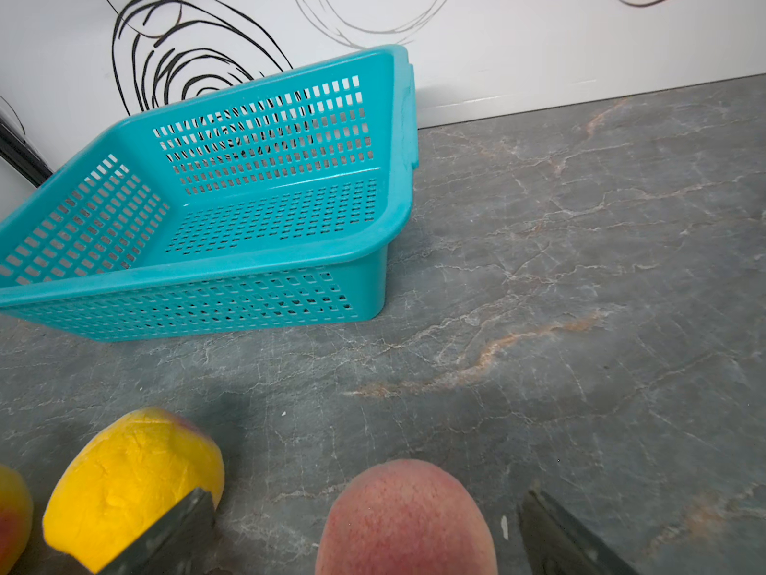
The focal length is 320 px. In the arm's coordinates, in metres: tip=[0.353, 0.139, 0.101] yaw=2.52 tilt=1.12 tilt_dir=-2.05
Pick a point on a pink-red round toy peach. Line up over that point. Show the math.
Pink-red round toy peach: at (404, 521)
Going straight down, the gripper lands at: (407, 487)
Error right in the picture ≈ -0.001 m
Error up in the picture ≈ -0.011 m
Picture right, in the arm's axes = (cos(yaw), sin(yaw)) = (cos(2.52), sin(2.52)) = (-0.813, 0.582)
Picture up, in the arm's axes = (-sin(yaw), cos(yaw)) = (-0.582, -0.813)
Move = error right × picture right + error up × picture up = -0.001 × (-0.813, 0.582) + (-0.011) × (-0.582, -0.813) = (0.007, 0.008) m
New position = tip + move = (0.353, 0.139) + (0.007, 0.008) = (0.360, 0.147) m
Distance to move = √(0.007² + 0.008²) = 0.011 m
Lined up before the move (within 0.02 m)? 0.011 < 0.02, so yes
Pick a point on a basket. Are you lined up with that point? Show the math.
Basket: at (225, 216)
Going straight down, the gripper lands at: (407, 487)
Error right in the picture ≈ -0.220 m
Error up in the picture ≈ 0.280 m
Picture right, in the arm's axes = (cos(yaw), sin(yaw)) = (cos(2.52), sin(2.52)) = (-0.813, 0.582)
Picture up, in the arm's axes = (-sin(yaw), cos(yaw)) = (-0.582, -0.813)
Move = error right × picture right + error up × picture up = -0.220 × (-0.813, 0.582) + 0.280 × (-0.582, -0.813) = (0.016, -0.356) m
New position = tip + move = (0.353, 0.139) + (0.016, -0.356) = (0.369, -0.217) m
Distance to move = √(0.016² + (-0.356)²) = 0.356 m
Lined up (within 0.02 m)? 0.356 ≥ 0.02, so no
